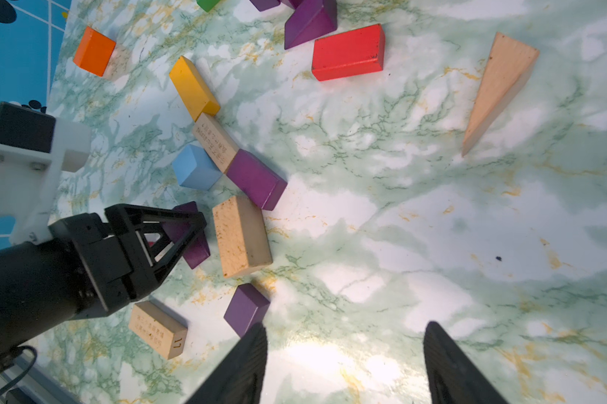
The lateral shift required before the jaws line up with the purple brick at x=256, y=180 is 75mm to the left.
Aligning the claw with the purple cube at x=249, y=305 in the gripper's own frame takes 75mm to the left and 80mm down.
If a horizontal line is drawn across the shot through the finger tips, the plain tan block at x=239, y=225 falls above it.
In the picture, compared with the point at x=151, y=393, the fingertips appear higher.
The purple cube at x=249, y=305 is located 137mm from the end effector's fingertips.
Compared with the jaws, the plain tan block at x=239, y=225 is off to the left.
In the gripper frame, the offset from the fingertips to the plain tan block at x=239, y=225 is 82mm to the left, 23mm down and 108mm forward.
